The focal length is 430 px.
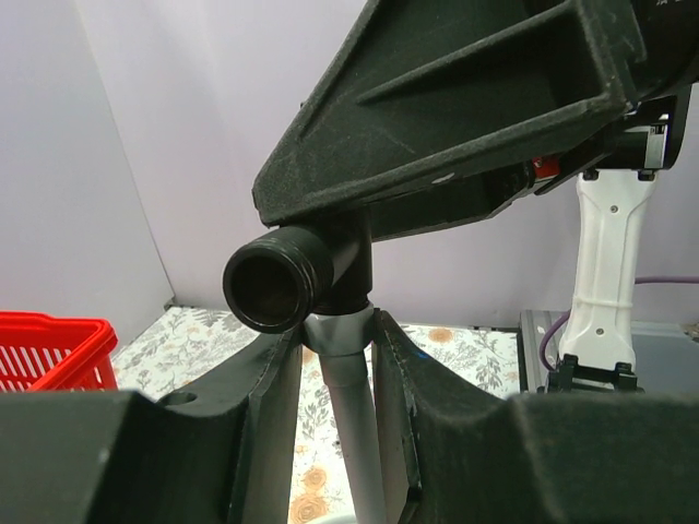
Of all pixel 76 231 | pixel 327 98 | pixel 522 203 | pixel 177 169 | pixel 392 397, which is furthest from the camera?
pixel 177 169

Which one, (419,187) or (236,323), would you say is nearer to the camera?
(419,187)

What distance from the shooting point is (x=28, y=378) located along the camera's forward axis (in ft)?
1.620

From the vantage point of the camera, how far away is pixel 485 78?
0.320 ft

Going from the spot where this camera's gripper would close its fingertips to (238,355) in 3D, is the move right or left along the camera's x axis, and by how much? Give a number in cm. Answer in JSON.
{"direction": "left", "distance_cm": 2.2}

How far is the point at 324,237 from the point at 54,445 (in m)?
0.084

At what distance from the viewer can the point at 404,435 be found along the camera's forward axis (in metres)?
0.070

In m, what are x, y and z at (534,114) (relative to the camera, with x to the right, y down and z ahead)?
(0.043, -0.034, 0.095)

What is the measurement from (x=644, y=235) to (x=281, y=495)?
72.9 cm

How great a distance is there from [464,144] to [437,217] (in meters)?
0.079

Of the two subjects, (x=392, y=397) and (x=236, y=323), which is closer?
(x=392, y=397)

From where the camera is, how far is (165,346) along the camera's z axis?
0.811m

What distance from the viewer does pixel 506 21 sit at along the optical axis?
3.90 inches

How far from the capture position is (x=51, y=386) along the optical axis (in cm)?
36.2

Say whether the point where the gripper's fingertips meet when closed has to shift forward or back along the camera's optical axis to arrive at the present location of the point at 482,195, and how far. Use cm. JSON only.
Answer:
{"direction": "forward", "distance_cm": 2.2}

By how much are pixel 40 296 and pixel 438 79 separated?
79.1 cm

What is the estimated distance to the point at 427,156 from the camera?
9.8cm

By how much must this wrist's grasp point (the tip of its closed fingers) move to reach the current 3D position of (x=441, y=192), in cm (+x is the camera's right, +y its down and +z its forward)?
(4.2, -4.7, 2.2)

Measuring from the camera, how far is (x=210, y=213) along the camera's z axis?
0.844 m

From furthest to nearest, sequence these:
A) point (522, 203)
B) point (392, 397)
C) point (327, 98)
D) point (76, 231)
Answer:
point (76, 231) → point (522, 203) → point (327, 98) → point (392, 397)

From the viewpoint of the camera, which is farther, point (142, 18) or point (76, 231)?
point (76, 231)

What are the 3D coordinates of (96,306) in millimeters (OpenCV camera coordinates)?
(-455, 75, 792)

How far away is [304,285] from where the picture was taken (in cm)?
9.8

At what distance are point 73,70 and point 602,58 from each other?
2.839 ft

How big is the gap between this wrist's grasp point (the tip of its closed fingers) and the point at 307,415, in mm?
507

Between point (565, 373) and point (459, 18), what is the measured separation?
0.417 m

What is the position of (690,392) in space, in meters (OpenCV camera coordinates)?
(0.471, 0.170, 0.570)
